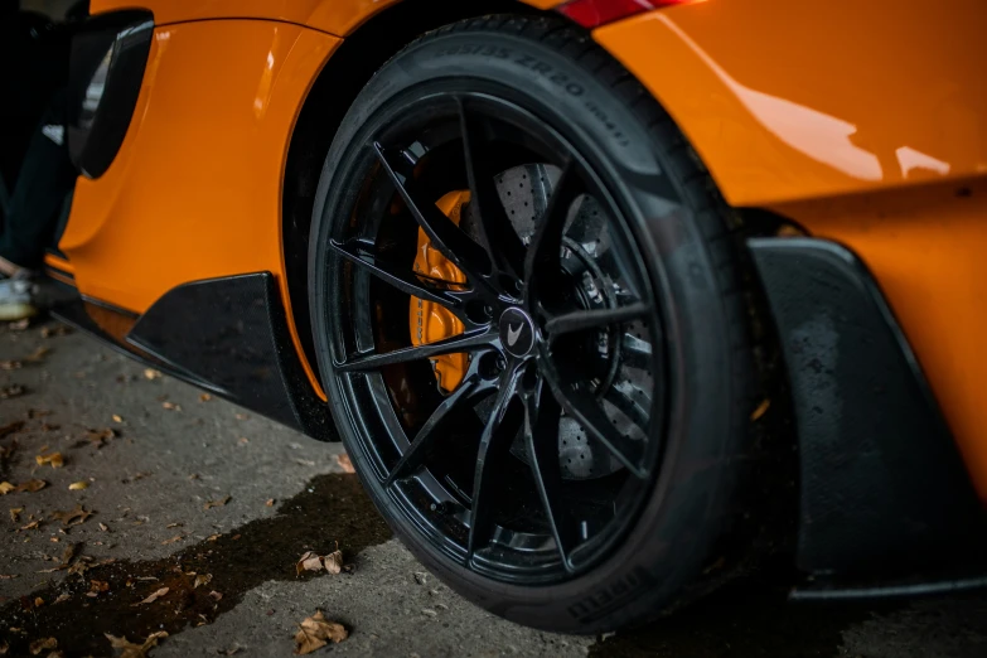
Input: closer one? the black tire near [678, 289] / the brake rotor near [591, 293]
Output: the black tire
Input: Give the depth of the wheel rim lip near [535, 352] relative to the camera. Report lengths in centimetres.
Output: 132.5 centimetres
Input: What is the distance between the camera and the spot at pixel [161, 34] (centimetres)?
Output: 164.2 centimetres
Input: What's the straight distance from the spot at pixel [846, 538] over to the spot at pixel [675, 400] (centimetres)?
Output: 21.8 centimetres
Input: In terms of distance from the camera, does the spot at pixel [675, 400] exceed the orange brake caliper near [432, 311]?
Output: no
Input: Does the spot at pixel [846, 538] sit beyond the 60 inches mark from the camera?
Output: no
